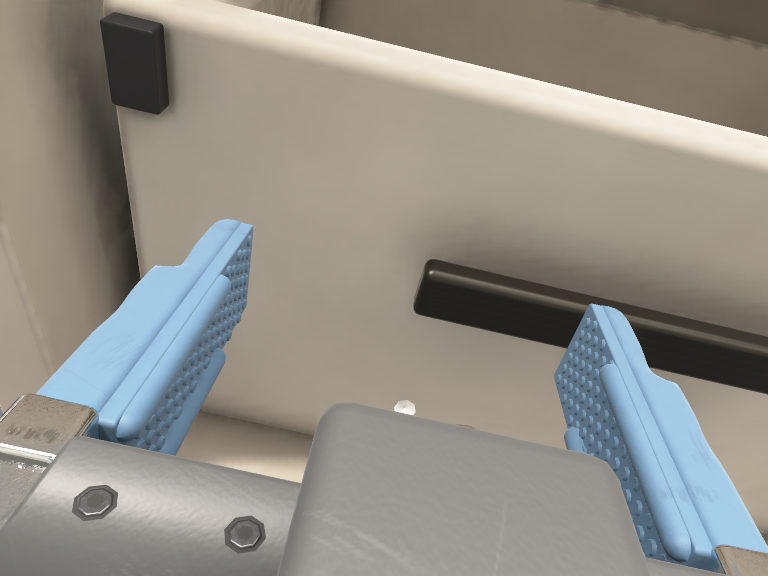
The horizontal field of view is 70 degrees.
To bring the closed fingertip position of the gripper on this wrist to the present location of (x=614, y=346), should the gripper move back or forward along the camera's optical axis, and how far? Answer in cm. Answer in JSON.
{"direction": "back", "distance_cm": 2.3}

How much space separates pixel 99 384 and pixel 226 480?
0.035m

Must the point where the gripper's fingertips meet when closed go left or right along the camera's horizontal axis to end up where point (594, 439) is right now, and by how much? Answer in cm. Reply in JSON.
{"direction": "right", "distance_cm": 4.3}

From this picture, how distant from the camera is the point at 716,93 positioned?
28.23 inches

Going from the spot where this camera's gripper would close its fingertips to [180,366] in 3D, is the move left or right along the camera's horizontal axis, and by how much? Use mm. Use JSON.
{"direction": "left", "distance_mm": 46}

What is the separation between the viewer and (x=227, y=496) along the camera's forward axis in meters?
0.068

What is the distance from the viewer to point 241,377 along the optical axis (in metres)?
0.519

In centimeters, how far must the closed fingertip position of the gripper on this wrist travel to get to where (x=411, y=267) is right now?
24.9

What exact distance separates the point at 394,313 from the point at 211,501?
0.373 metres

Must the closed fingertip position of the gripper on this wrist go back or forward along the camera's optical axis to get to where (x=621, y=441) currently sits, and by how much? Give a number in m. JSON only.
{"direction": "back", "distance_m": 0.039}

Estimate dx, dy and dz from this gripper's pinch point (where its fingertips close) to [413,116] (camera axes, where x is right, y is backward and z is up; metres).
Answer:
(0.010, -0.171, 0.108)

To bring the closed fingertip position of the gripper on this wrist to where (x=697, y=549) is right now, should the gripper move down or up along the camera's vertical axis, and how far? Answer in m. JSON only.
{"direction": "down", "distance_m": 0.038}

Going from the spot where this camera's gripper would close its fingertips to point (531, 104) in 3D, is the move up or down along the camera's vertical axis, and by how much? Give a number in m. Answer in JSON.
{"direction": "up", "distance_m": 0.112}

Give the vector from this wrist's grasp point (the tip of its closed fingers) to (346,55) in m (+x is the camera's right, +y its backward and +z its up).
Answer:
(-0.030, -0.156, 0.139)

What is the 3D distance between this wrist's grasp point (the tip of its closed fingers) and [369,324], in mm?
295

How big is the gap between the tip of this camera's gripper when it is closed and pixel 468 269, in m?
0.196

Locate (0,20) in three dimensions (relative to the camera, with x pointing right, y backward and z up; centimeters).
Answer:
(-20.0, -28.4, 13.9)

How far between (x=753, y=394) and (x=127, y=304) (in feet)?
1.640

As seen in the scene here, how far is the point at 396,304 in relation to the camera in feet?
1.418

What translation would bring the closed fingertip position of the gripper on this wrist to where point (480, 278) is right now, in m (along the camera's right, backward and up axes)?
(0.053, -0.185, 0.011)
